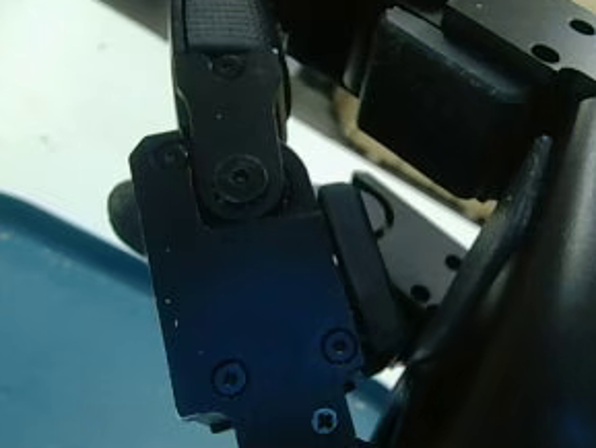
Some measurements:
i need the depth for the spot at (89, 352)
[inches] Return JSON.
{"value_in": 9.6}
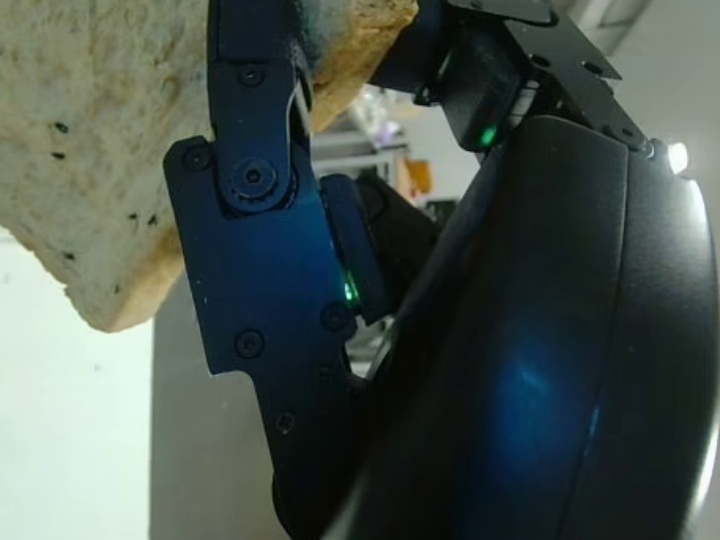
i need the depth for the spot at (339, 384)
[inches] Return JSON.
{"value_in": 2.9}
